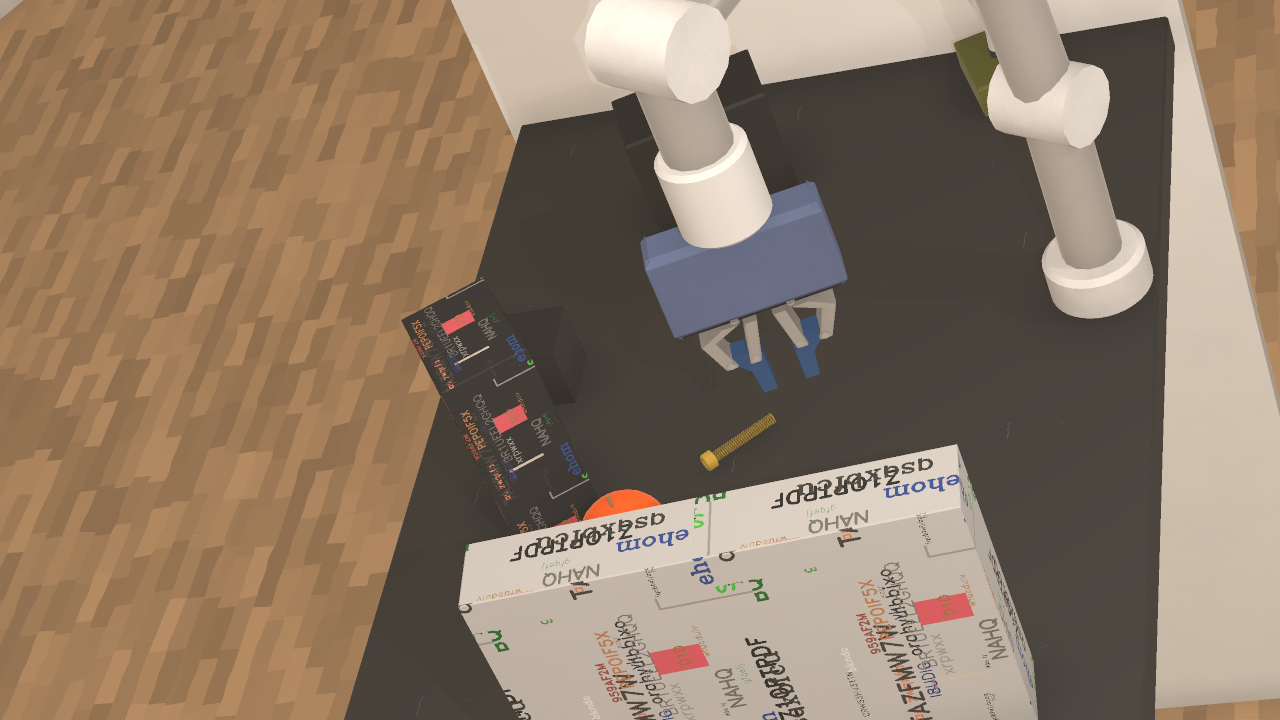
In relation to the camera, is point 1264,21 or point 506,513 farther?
point 1264,21

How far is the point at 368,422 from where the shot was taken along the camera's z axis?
330.2 centimetres

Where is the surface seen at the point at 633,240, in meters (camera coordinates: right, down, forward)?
(-0.005, -0.090, 2.053)

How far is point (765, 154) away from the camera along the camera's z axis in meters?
2.010

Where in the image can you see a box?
(501, 409)

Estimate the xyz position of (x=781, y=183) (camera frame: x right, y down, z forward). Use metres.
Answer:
(0.105, -0.131, 2.028)

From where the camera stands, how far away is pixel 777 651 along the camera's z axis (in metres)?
1.556

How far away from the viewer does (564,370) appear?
6.311ft

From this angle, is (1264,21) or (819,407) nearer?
(819,407)

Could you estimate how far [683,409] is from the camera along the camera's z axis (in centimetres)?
189.3

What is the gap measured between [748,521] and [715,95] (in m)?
0.237

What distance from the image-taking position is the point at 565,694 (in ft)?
5.213

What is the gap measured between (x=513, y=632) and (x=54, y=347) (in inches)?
86.89

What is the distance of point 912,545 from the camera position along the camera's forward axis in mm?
1493

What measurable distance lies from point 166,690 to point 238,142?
1.047 metres

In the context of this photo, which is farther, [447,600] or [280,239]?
[280,239]

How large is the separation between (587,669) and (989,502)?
1.017ft

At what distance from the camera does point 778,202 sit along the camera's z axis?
1531 mm
